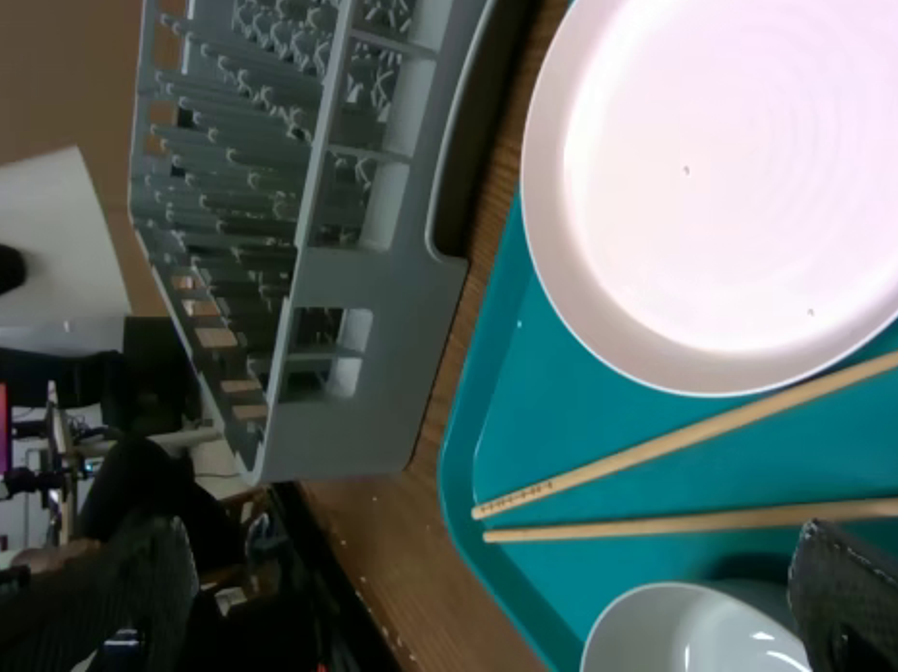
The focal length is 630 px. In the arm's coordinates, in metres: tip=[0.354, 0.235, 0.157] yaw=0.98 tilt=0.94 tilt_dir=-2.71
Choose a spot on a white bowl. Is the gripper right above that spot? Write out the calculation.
White bowl: at (676, 626)
Where the gripper would land: (873, 433)
Error right in the image ≈ -0.059 m
Error up in the image ≈ -0.078 m
Image right, in the arm's axes = (cos(yaw), sin(yaw)) = (cos(0.98), sin(0.98)) = (0.557, 0.830)
Image up, in the arm's axes = (-sin(yaw), cos(yaw)) = (-0.830, 0.557)
Move = error right × image right + error up × image up = -0.059 × (0.557, 0.830) + (-0.078) × (-0.830, 0.557) = (0.032, -0.092) m
Goal = tip + move = (0.354, 0.235) + (0.032, -0.092) = (0.386, 0.143) m
Length of the move = √(0.032² + (-0.092)²) = 0.097 m
Lined up (within 0.02 m)? 0.097 ≥ 0.02, so no
